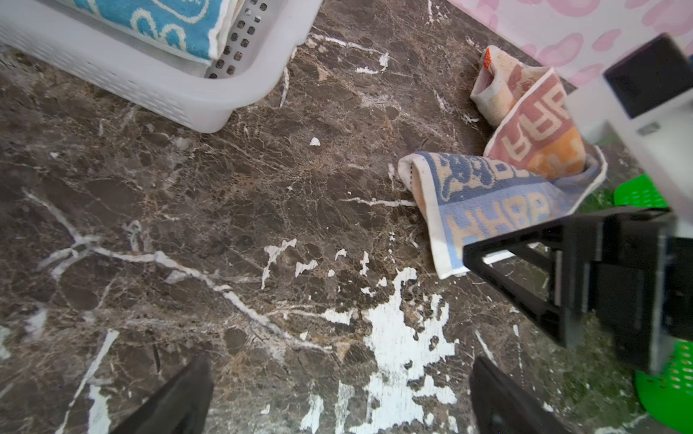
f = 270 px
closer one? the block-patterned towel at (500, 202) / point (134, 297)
Point (134, 297)
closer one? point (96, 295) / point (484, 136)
Point (96, 295)
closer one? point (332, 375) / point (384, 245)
Point (332, 375)
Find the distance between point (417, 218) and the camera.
Roughly 28.4 cm
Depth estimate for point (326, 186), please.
Roughly 25.2 cm
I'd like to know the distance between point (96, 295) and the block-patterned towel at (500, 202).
Roughly 35.9 cm
